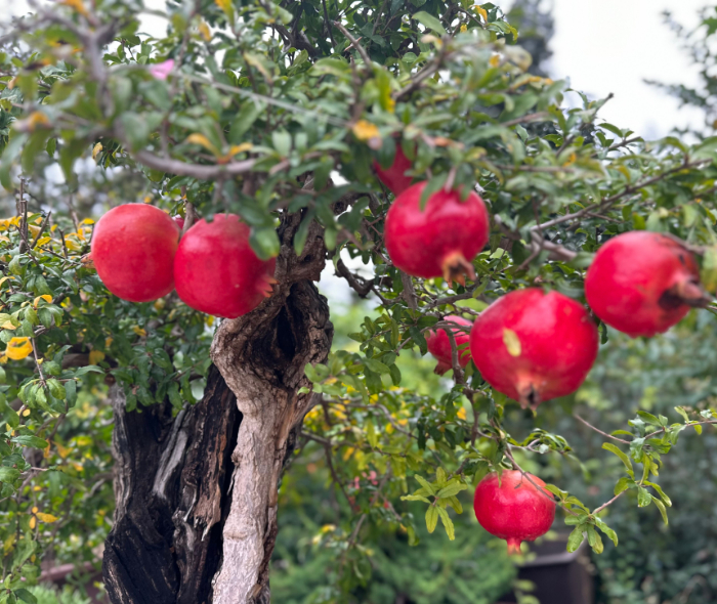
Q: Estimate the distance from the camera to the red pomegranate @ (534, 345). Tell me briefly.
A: The red pomegranate @ (534, 345) appears at a camera distance of 0.608m.
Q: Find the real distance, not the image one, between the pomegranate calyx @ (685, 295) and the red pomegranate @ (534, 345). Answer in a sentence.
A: Between the pomegranate calyx @ (685, 295) and the red pomegranate @ (534, 345), the distance is 0.107m.
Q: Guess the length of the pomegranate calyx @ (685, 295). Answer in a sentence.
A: Based on the photo, the length of the pomegranate calyx @ (685, 295) is estimated at 0.032m.
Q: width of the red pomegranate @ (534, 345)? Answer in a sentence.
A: The real-world width of the red pomegranate @ (534, 345) is close to 0.091m.
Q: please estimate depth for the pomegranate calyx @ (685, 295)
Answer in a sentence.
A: The pomegranate calyx @ (685, 295) has a depth from the camera of 0.583m.
